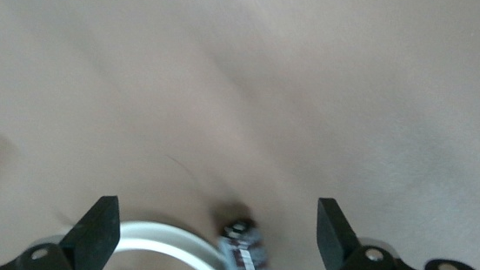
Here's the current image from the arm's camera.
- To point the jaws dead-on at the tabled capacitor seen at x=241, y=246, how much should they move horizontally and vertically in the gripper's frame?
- right: 1.2 cm, down: 5.2 cm
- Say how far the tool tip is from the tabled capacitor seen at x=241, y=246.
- about 8.2 cm
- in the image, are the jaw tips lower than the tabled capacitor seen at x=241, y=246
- no
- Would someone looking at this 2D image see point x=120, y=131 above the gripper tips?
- yes
